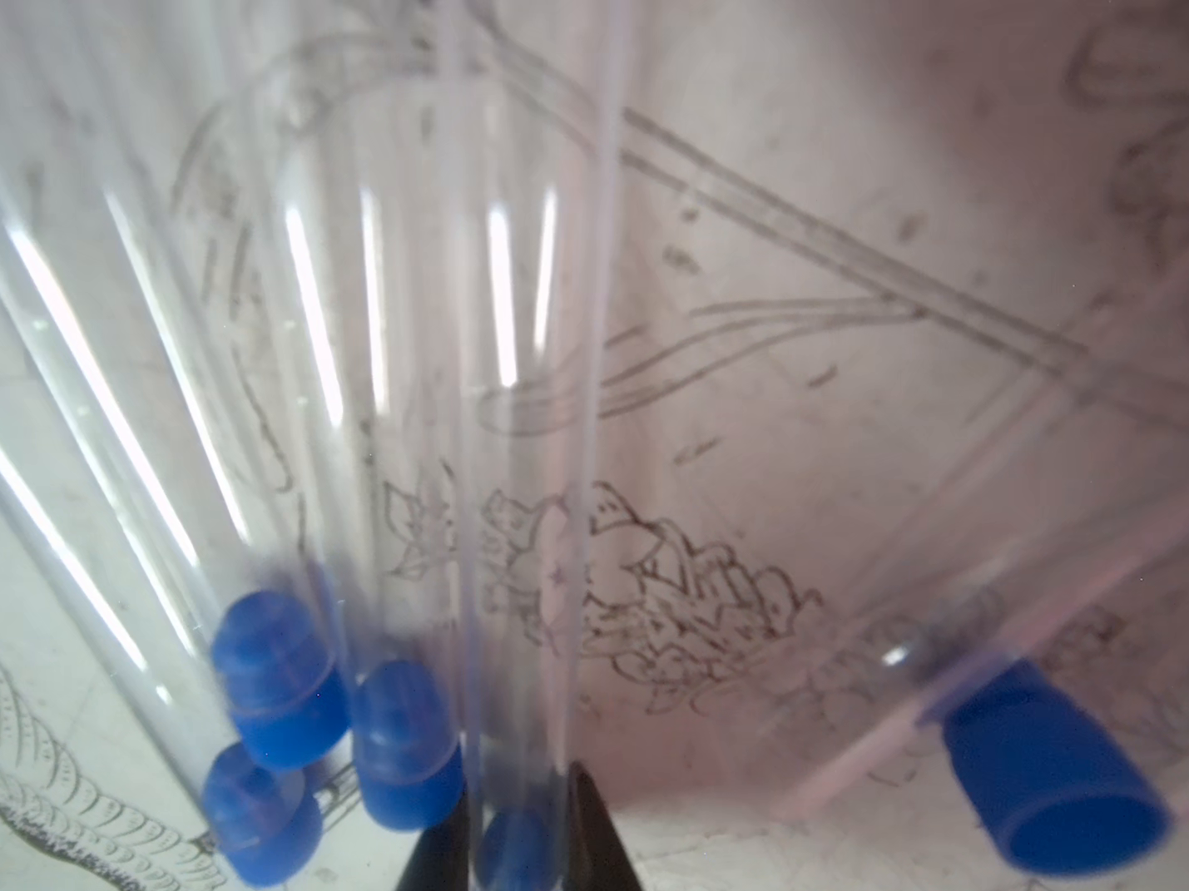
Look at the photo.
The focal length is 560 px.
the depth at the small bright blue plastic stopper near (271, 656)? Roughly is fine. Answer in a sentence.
From the viewpoint of this photo, the small bright blue plastic stopper near (271, 656) is 7 centimetres away.
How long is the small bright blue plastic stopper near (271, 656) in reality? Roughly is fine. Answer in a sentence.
At its longest, the small bright blue plastic stopper near (271, 656) measures roughly 2 centimetres.
